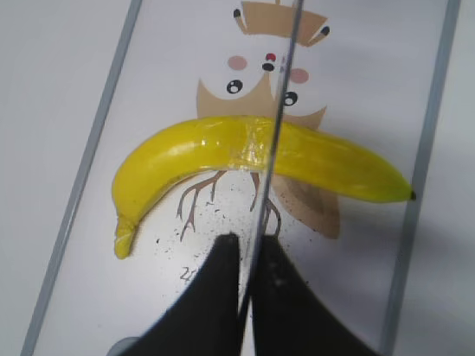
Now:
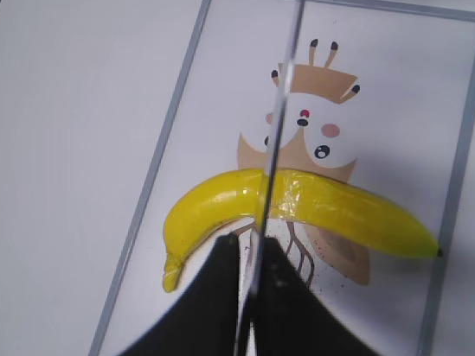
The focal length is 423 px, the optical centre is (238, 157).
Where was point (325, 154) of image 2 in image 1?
[293, 101]
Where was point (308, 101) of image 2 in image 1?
[274, 43]
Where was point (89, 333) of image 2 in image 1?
[30, 304]
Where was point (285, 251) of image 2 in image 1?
[250, 205]
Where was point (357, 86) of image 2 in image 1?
[327, 28]
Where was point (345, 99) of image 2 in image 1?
[314, 42]
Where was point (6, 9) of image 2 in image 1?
out of view
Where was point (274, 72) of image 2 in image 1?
[237, 11]
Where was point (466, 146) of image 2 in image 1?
[439, 90]
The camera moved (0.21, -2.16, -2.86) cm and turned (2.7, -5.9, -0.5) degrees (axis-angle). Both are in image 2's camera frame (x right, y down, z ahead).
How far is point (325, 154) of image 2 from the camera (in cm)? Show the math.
Same point in image 1: (293, 101)
Lens distortion: small
Corrected for the turn = (293, 101) rotated by (-2.7, 5.9, 0.5) degrees = (338, 121)
Disparity in y = 121 − 154 = -33 px
Pixels from centre = 121 − 157 = -36 px
Depth = (focal length × move down − pixels from centre × move ahead) ÷ disparity = (423 × (-2.16) − (-36) × (-2.86)) ÷ (-33) = (-913.68 − 102.96) ÷ (-33) = -1016.64 ÷ (-33) = 30.8 cm
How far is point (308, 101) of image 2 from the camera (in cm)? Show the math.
Same point in image 1: (274, 43)
Lens distortion: small
Corrected for the turn = (274, 43) rotated by (-2.7, 5.9, 0.5) degrees = (319, 63)
Disparity in y = 63 − 101 = -38 px
Pixels from centre = 63 − 157 = -94 px
Depth = (focal length × move down − pixels from centre × move ahead) ÷ disparity = (423 × (-2.16) − (-94) × (-2.86)) ÷ (-38) = (-913.68 − 268.84) ÷ (-38) = -1182.52 ÷ (-38) = 31.1 cm
